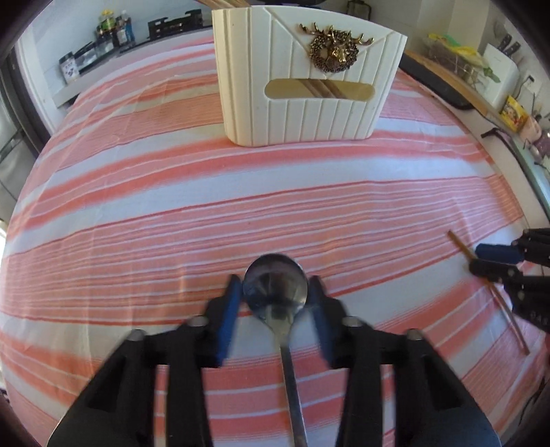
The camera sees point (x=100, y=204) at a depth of 14.6 cm.
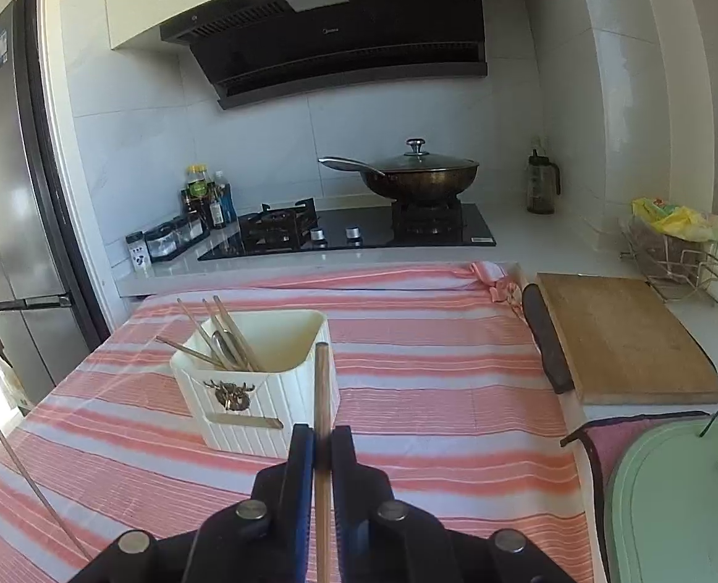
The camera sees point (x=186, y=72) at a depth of 117.8 cm.
